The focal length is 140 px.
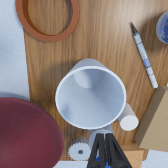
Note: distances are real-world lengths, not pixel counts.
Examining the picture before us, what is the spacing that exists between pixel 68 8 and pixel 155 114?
25.9cm

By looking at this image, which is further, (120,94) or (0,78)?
(0,78)

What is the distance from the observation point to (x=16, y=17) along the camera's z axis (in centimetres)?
25.2

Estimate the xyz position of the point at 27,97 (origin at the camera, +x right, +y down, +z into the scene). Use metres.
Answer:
(-0.117, 0.029, 0.307)

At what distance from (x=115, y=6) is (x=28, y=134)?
31.9 cm

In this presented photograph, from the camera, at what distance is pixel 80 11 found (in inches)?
9.72

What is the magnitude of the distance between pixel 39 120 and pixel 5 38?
0.573ft

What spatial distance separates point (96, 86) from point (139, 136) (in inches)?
6.18

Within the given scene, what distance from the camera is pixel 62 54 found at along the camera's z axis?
0.898 feet

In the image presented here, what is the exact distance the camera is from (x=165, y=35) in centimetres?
22.9

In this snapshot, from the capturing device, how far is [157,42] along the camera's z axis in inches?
10.40

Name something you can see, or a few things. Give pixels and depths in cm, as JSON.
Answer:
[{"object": "cylinder", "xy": [128, 118], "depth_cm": 26.7}, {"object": "gear", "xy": [79, 148], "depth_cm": 33.1}, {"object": "pen", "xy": [144, 56], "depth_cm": 26.4}, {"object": "bowl", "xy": [18, 135], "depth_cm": 33.7}, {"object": "cup", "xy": [90, 95], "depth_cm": 27.0}]

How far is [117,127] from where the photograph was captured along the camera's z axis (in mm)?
335

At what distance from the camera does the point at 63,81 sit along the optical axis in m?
0.175

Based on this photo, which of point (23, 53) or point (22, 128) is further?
point (22, 128)

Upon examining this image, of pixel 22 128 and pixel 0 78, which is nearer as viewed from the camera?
pixel 0 78

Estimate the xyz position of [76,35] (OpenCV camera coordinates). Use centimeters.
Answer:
(-1.3, -8.7, 26.1)

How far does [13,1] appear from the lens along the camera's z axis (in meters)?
0.243
